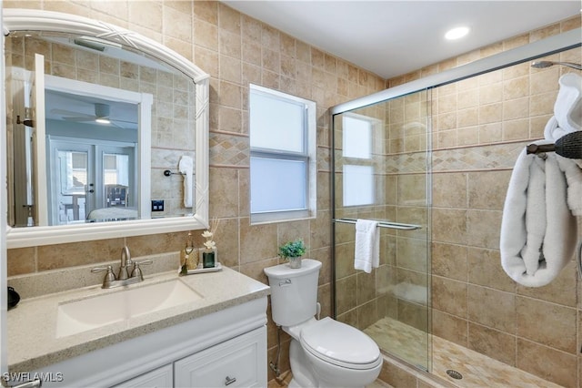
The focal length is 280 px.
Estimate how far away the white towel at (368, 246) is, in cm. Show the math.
Edges: (368, 219), (366, 273)
Actual size ≈ 39.2 cm
Size in pixels = √((368 − 366)² + (273 − 219)²) = 54 px
Distance from the camera = focal length × actual size ÷ size in pixels = 280 × 39.2 ÷ 54 = 203.3 cm
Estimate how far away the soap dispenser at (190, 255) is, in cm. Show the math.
Edges: (189, 231), (189, 270)
Actual size ≈ 20.9 cm
Size in pixels = 270 − 231 = 39 px
Distance from the camera = focal length × actual size ÷ size in pixels = 280 × 20.9 ÷ 39 = 150.1 cm
